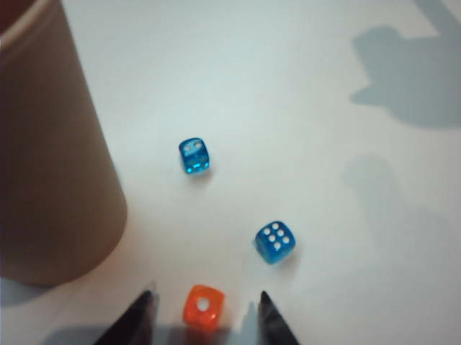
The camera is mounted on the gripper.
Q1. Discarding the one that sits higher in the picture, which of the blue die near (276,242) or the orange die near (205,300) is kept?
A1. the orange die

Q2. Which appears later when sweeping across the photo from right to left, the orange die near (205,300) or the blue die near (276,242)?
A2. the orange die

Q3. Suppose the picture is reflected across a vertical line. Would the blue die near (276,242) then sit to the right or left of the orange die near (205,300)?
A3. left

